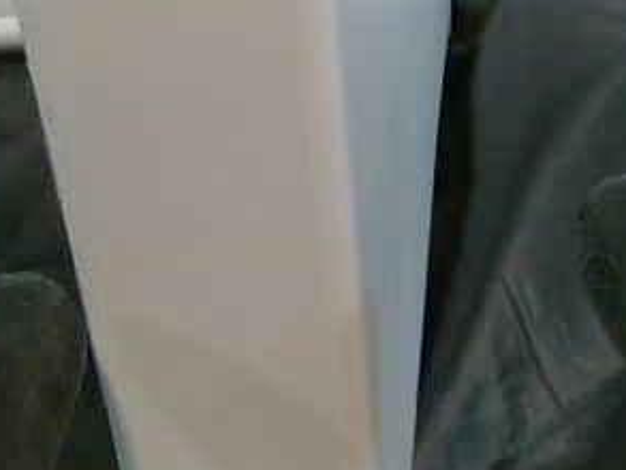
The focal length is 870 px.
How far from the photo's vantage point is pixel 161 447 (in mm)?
112

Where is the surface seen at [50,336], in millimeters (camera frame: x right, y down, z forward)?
(-30, 11, 97)

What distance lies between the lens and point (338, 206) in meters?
0.097

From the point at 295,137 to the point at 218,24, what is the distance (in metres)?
0.015

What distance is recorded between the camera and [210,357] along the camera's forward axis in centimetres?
10.6

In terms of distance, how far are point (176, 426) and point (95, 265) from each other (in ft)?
0.082

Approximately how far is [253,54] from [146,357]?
0.132 feet

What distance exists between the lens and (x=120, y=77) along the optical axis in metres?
0.090

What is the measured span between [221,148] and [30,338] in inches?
1.14

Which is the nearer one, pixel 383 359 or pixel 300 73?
pixel 300 73

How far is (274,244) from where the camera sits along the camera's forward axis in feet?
0.327

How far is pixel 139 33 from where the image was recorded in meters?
0.088

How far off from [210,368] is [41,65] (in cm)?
4.2

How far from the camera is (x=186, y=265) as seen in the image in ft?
0.329

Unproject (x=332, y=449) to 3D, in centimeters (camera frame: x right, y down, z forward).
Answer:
(0.2, 2.7, 11.4)

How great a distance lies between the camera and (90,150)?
9.3 cm

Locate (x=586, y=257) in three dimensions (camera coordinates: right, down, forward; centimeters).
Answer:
(3.2, 0.2, 10.5)

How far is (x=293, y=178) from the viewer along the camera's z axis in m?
0.096
